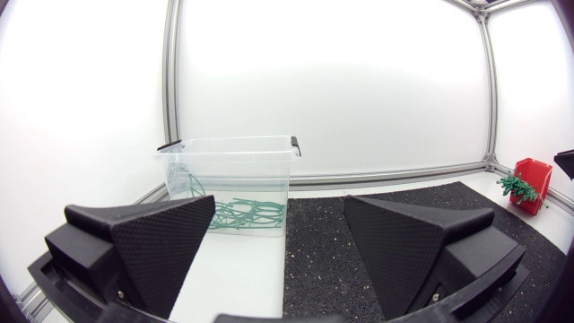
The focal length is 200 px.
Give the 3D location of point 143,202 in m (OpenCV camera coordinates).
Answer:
(-0.347, 0.145, 0.427)

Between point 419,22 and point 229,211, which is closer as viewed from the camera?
point 229,211

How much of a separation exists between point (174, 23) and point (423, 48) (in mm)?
879

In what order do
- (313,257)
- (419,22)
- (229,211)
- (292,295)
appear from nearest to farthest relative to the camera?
(292,295) < (313,257) < (229,211) < (419,22)

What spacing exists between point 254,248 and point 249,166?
0.154m

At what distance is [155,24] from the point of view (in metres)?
0.474

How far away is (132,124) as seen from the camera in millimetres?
430

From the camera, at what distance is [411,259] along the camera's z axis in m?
0.049

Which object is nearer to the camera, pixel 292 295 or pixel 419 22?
pixel 292 295

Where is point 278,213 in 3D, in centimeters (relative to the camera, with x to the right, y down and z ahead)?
(0.0, 12.4, 36.2)

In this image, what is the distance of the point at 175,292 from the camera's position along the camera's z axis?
0.196 feet

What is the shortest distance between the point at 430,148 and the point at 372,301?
64.0 cm

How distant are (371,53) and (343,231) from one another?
537mm

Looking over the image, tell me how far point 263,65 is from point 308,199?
40.9 centimetres

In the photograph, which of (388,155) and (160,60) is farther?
(388,155)

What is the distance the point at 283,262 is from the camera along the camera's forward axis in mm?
295

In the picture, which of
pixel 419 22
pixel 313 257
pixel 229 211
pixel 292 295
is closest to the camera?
pixel 292 295

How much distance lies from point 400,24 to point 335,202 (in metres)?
0.637

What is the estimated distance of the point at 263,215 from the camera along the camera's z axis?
1.202ft

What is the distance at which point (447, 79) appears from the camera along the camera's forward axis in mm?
549

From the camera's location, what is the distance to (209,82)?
0.602 metres

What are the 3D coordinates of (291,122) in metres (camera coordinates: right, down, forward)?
(0.038, -0.072, 0.614)
